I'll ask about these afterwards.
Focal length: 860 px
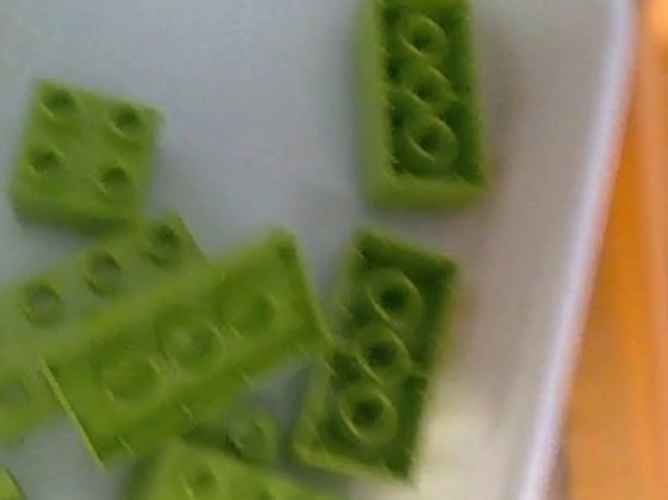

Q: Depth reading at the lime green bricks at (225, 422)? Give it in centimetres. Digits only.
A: 21.6
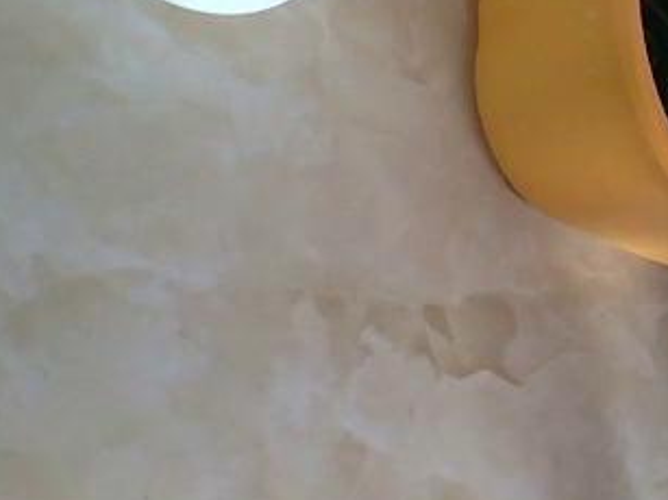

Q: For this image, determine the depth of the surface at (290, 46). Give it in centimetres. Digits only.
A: 22.8
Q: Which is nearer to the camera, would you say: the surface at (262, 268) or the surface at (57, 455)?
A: surface at (57, 455)
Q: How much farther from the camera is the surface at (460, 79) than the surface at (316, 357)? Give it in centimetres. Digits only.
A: 5.0
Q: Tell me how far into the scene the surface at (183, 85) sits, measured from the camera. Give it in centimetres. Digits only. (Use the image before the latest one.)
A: 25.4
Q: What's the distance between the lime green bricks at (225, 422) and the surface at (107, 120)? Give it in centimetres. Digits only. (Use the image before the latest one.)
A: 8.0
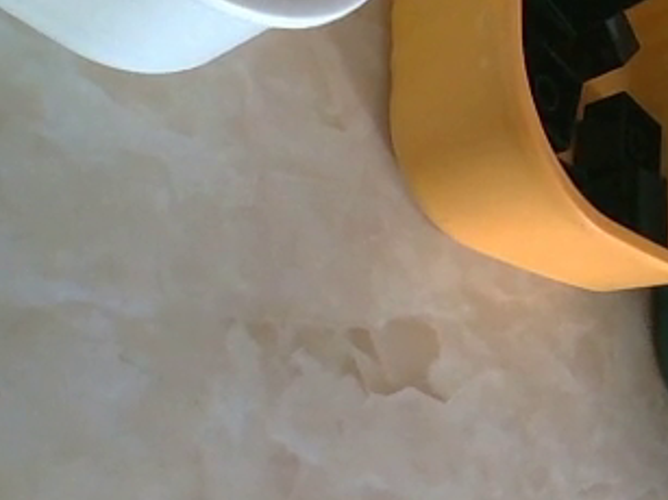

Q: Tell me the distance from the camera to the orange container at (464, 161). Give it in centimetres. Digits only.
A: 26.1
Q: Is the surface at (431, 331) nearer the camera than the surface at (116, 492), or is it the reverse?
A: surface at (116, 492)
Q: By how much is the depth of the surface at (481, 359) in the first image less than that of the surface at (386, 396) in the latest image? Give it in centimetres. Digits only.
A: 4.9
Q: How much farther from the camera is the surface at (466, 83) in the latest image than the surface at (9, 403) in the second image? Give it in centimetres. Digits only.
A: 8.5
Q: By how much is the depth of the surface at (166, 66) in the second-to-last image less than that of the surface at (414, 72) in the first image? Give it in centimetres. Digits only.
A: 4.7
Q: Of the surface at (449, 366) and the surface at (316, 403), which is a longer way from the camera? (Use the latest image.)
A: surface at (449, 366)
